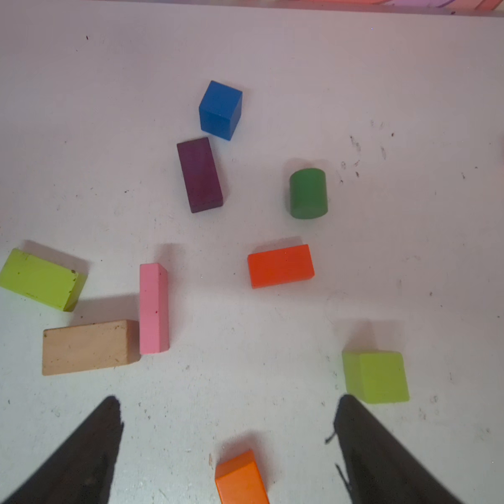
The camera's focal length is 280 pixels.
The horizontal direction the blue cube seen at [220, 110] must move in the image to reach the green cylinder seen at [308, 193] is right.
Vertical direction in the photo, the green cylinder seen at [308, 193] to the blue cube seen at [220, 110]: up.
